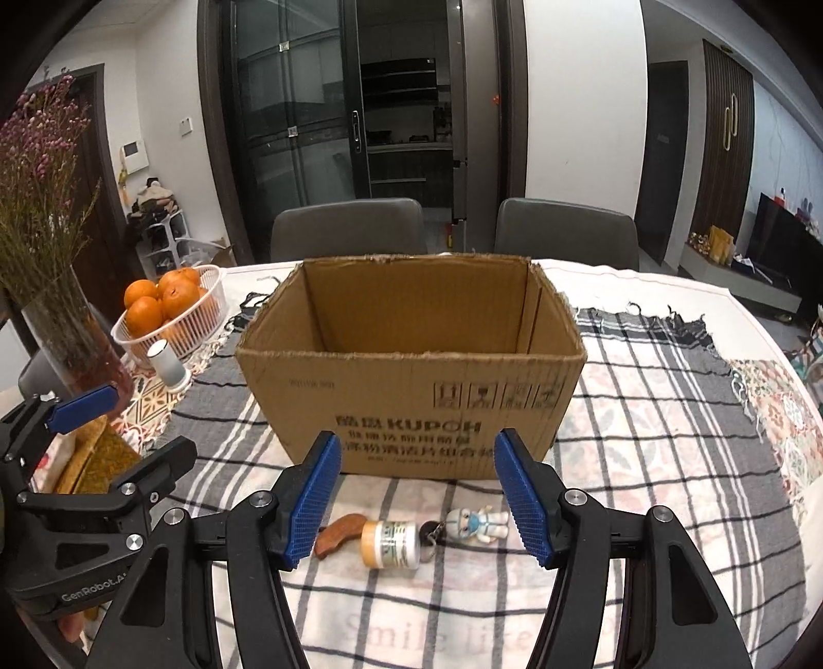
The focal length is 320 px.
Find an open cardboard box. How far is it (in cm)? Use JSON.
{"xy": [412, 406], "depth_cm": 20.3}
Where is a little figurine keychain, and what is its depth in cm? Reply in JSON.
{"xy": [475, 524], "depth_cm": 22.0}
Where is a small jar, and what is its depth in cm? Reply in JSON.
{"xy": [390, 542], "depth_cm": 19.9}
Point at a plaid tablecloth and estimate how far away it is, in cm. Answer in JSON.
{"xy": [653, 411], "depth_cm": 30.6}
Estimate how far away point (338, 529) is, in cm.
23.1
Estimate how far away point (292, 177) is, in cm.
137.3
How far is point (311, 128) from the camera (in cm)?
118.8
